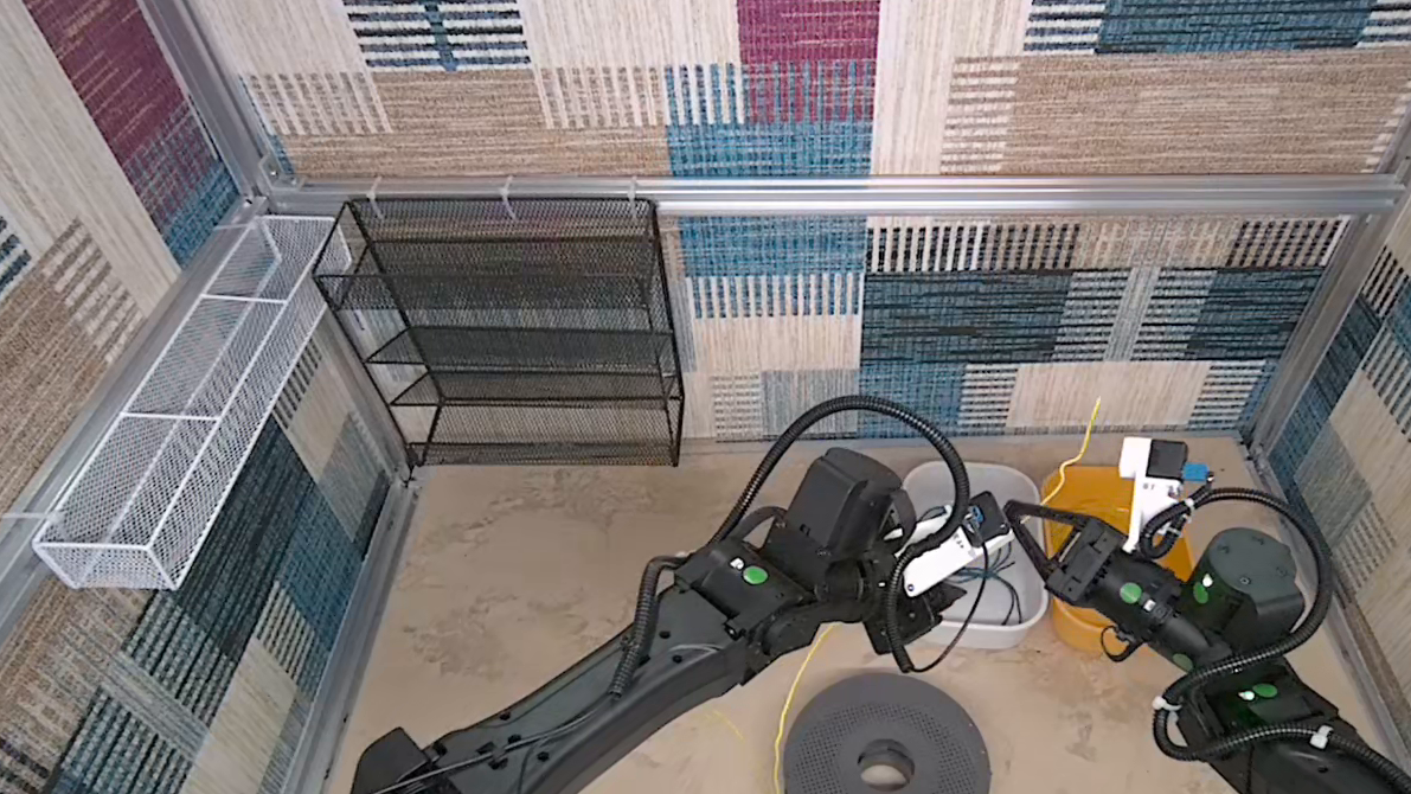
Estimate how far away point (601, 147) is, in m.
0.94
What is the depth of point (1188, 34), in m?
0.87
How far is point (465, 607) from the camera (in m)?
1.07
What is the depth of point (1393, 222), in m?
1.00
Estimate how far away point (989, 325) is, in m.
1.15
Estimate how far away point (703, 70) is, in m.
0.89
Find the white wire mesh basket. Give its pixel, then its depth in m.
(136, 517), 0.709 m
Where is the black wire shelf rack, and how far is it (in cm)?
(492, 332), 112.3 cm
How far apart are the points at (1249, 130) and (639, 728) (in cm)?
89.8
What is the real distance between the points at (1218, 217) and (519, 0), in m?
0.79
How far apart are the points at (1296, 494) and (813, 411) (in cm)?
89.6
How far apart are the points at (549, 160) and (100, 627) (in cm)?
60.3
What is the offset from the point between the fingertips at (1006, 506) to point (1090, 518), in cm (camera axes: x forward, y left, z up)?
-5.4, -5.4, -1.1
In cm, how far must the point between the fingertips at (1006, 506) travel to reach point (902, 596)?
14.1
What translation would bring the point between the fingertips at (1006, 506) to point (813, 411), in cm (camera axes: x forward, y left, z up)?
-14.0, 16.5, 6.1
